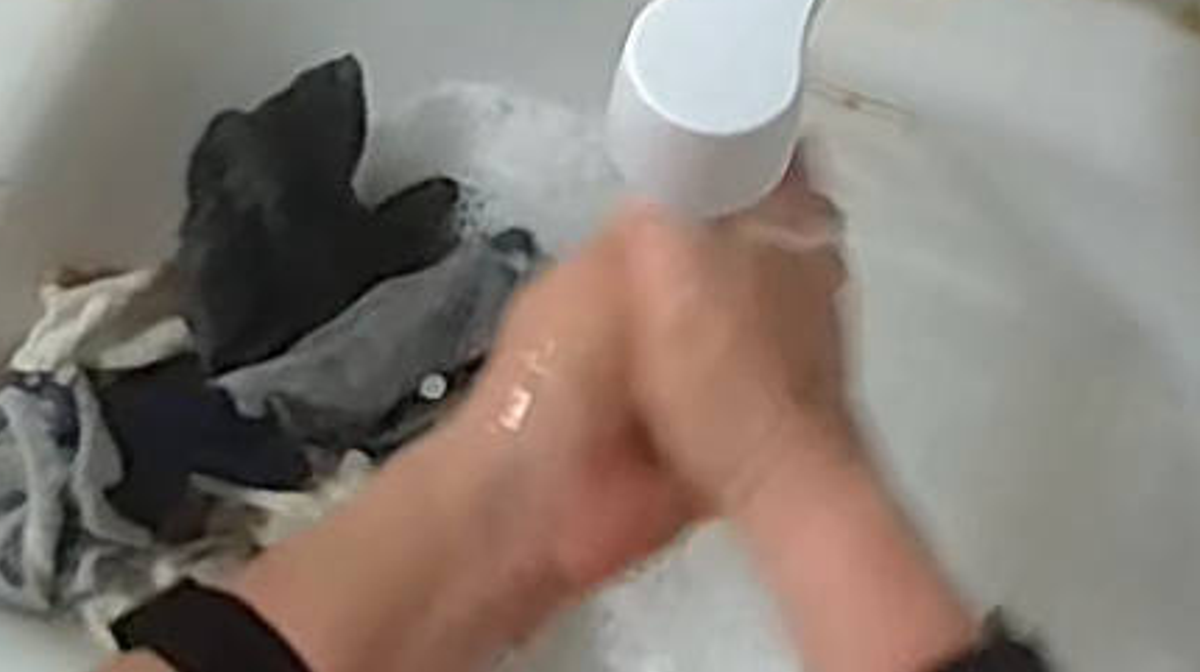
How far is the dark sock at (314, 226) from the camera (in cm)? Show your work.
Endpoints: (193, 343), (455, 186)
True span ≈ 12.1 cm
Span in the image = √((455 - 193)² + (343 - 186)²) = 305 px
Focal length ≈ 1690 px
Distance from the camera = focal length · true span / span in the image = 1690 · 12.1 / 305 = 67.0 cm
